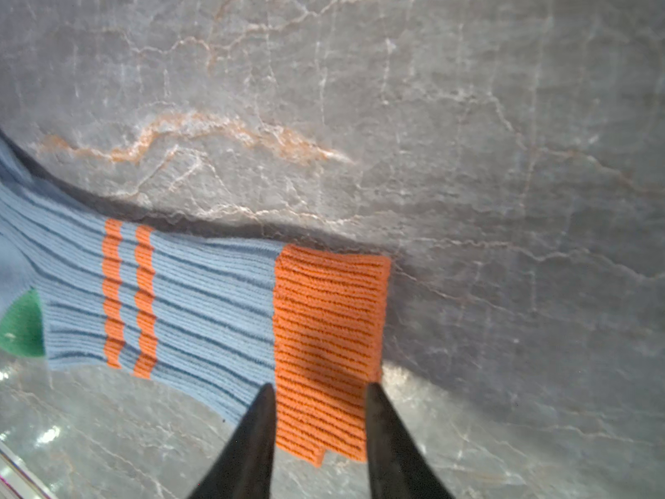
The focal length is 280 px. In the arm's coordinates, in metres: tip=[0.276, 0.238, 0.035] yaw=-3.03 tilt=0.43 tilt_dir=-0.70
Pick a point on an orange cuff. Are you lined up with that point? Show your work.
Orange cuff: pixel (327, 311)
Spot straight below the gripper: (328, 382)
Error right in the picture ≈ -0.001 m
Error up in the picture ≈ 0.025 m
Picture right, in the arm's axes = (cos(yaw), sin(yaw)) = (cos(-3.03), sin(-3.03)) = (-0.994, -0.111)
Picture up, in the arm's axes = (-sin(yaw), cos(yaw)) = (0.111, -0.994)
Move = error right × picture right + error up × picture up = -0.001 × (-0.994, -0.111) + 0.025 × (0.111, -0.994) = (0.004, -0.025) m
Goal = tip + move = (0.276, 0.238) + (0.004, -0.025) = (0.280, 0.213) m
Distance to move = √(0.004² + (-0.025)²) = 0.025 m
Lined up (within 0.02 m)? 0.025 ≥ 0.02, so no
